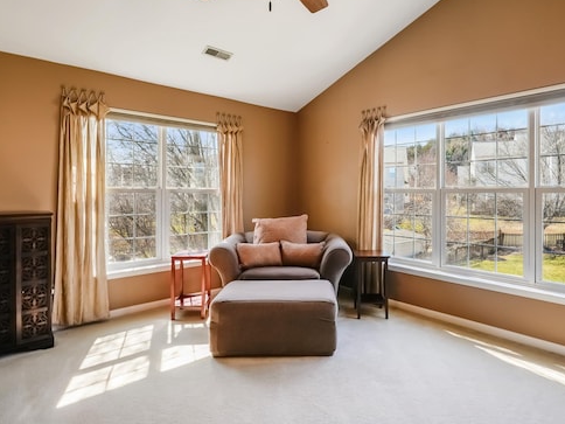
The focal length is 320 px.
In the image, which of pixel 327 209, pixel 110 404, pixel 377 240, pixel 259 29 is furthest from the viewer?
pixel 327 209

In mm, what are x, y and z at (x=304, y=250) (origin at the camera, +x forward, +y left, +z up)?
(3547, -252, -419)

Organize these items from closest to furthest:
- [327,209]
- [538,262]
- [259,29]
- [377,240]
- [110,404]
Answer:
[110,404] → [538,262] → [259,29] → [377,240] → [327,209]

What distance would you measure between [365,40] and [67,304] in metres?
4.02

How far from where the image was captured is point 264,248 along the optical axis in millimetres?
3564

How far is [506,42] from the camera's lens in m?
2.63

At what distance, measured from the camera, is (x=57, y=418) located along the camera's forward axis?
1962mm

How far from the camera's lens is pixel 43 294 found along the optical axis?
2.89 metres

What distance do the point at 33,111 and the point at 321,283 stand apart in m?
3.02

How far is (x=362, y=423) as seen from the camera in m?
1.77

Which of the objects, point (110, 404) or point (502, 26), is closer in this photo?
point (110, 404)

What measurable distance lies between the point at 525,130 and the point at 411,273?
1.77 meters

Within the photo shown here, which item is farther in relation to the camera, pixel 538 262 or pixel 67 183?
pixel 67 183

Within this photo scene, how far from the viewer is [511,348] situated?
2530 mm

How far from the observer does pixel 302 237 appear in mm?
3825

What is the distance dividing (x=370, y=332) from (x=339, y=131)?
8.19 ft

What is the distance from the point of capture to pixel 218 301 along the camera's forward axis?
2.61 meters

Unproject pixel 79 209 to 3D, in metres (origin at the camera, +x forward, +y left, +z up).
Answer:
(3.27, 1.90, 0.03)

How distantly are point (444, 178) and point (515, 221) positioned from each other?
0.80 metres

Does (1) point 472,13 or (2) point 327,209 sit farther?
(2) point 327,209

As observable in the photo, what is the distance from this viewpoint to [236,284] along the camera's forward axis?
3.03 m

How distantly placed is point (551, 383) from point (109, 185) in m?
4.17

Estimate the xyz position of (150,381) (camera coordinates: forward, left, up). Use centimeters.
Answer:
(232, 88, -115)
